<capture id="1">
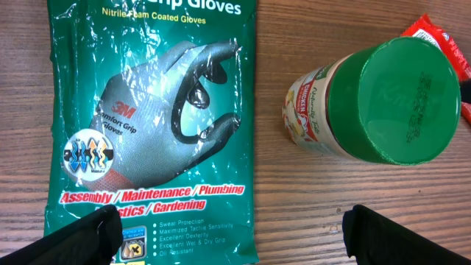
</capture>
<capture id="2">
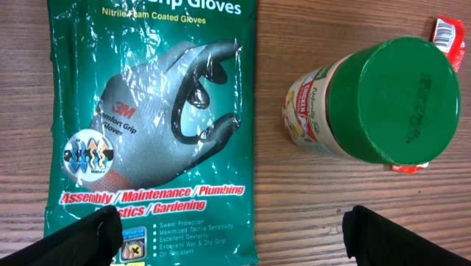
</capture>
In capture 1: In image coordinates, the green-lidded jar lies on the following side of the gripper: right.
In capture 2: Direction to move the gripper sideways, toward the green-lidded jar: right.
